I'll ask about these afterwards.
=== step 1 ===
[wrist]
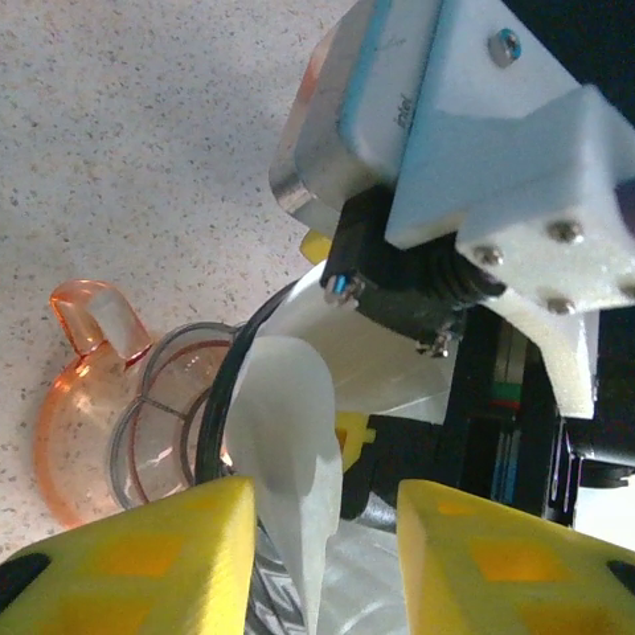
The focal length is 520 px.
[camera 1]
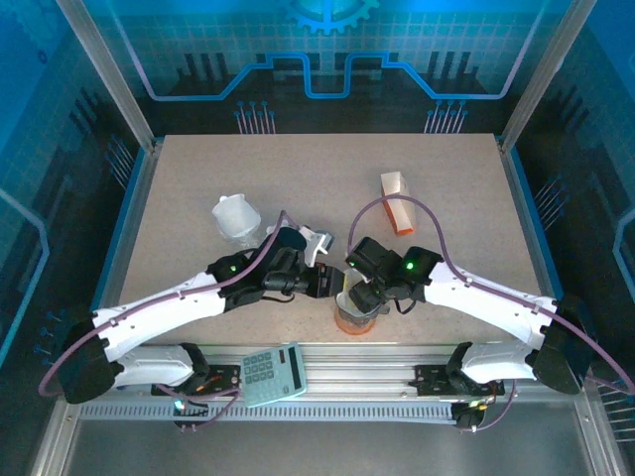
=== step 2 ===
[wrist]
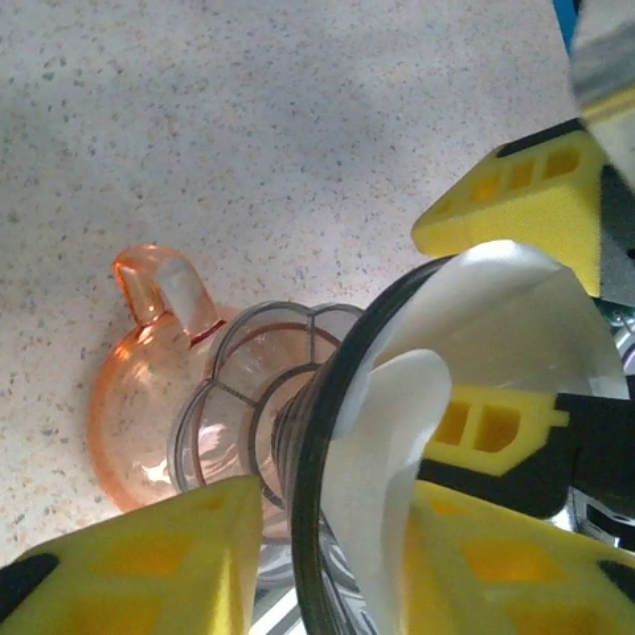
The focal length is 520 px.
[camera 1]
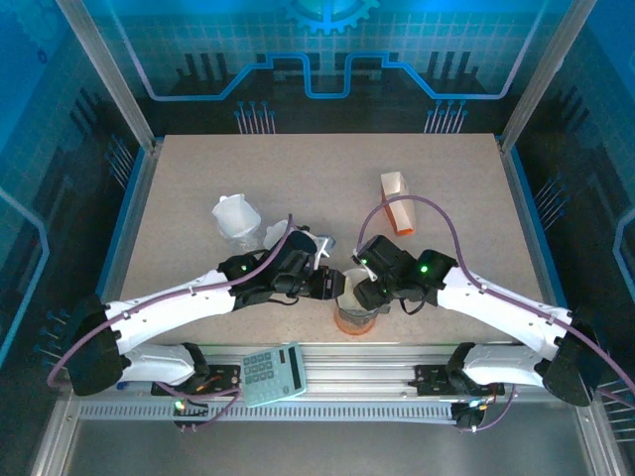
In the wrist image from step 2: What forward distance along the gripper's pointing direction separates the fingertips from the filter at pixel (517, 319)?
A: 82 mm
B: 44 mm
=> B
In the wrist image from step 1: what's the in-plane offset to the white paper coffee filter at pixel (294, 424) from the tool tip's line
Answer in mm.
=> left 6 mm, up 7 mm
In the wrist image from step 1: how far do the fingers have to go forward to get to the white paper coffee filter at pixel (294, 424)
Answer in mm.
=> 15 mm
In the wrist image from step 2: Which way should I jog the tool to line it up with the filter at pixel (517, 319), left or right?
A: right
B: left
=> A
